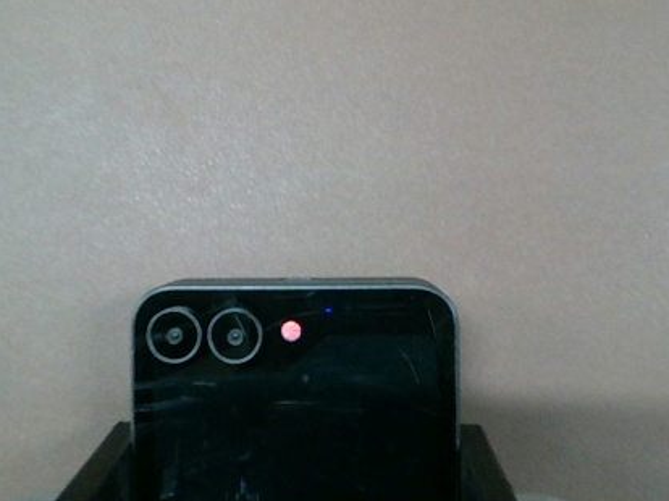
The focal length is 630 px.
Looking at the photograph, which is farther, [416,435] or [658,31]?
[658,31]

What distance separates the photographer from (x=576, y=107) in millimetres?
164

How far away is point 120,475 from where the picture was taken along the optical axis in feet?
0.460

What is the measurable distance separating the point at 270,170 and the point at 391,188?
3.2 cm

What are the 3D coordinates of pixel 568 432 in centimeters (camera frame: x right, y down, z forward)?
(5.9, 4.5, 15.9)

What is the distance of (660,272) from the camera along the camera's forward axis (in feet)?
0.531

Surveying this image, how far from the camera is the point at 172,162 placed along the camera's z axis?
0.536ft

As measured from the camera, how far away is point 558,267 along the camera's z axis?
162 mm

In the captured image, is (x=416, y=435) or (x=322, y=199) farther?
(x=322, y=199)

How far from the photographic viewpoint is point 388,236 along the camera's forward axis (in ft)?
0.532

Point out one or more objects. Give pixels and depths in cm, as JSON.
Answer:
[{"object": "black phone", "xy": [294, 440], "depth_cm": 13.5}]

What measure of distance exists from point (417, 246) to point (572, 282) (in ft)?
0.134

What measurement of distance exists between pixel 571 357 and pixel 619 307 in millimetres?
18

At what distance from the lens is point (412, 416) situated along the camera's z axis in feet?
0.442

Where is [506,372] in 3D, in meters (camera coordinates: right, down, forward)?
(0.044, 0.031, 0.160)

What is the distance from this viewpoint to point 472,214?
0.534 ft

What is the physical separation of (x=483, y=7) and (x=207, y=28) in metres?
0.075
